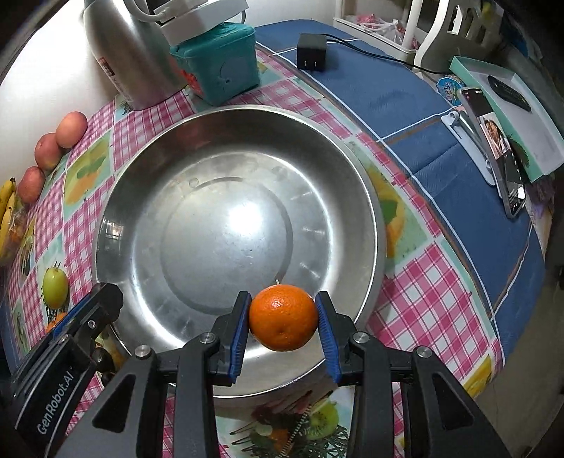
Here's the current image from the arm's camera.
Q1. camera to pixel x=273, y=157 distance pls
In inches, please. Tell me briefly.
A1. The camera is 7.1 inches from pixel x=273, y=157.

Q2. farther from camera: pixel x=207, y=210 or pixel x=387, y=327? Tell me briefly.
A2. Pixel x=207, y=210 is further away.

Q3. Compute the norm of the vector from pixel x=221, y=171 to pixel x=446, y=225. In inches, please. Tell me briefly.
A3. I get 8.5 inches.

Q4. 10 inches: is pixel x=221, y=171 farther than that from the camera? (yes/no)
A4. No.

